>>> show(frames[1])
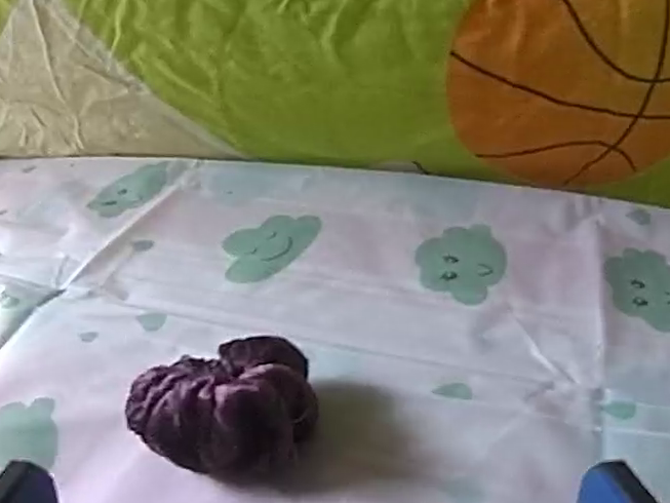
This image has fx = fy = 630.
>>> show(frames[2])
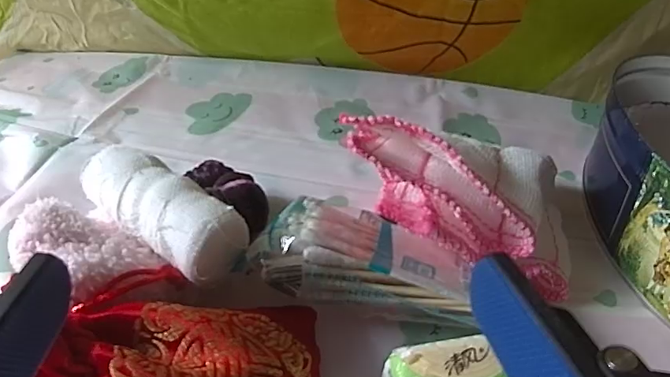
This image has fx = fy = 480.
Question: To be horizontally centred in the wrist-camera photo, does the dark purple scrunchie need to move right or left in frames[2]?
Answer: Right

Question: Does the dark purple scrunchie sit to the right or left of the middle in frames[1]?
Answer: Left

